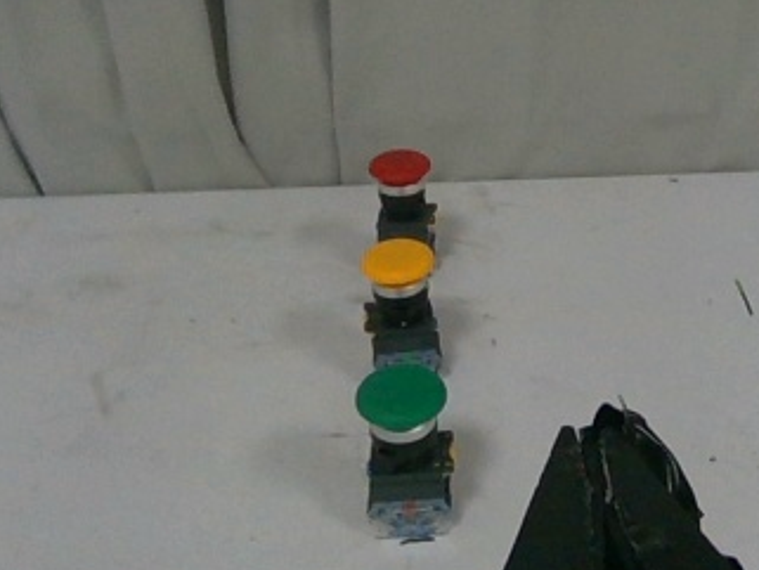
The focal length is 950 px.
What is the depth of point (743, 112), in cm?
67.1
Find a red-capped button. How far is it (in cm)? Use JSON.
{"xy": [396, 169], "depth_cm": 57.1}
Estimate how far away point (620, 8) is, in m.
0.618
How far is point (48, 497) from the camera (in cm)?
44.9
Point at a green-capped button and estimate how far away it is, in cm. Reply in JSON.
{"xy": [403, 398], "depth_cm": 39.0}
